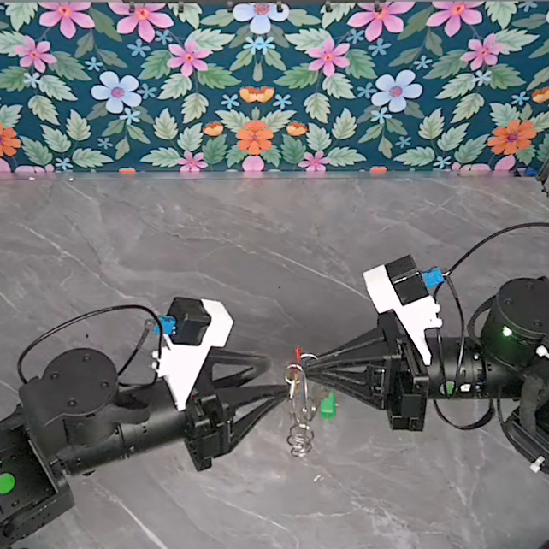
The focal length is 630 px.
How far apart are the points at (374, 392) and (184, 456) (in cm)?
40.5
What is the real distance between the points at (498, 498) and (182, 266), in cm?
59.4
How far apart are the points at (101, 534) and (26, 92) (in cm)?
73.1
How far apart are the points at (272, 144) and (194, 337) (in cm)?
75.7
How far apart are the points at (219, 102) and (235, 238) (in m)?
0.251
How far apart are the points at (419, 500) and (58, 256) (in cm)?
69.7
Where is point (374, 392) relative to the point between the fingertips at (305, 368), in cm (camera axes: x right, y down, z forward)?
6.1, 1.9, -1.4
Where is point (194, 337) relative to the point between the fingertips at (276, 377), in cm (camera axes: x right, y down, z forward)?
-7.5, -5.1, -7.9
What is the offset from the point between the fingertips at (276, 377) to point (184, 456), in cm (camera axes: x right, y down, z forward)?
-10.6, 17.9, 29.4
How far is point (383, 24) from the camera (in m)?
1.023
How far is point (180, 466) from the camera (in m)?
0.880
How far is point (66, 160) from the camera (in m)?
1.246
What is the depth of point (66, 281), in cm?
108.2
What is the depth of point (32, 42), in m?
1.041
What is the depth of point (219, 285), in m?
1.071
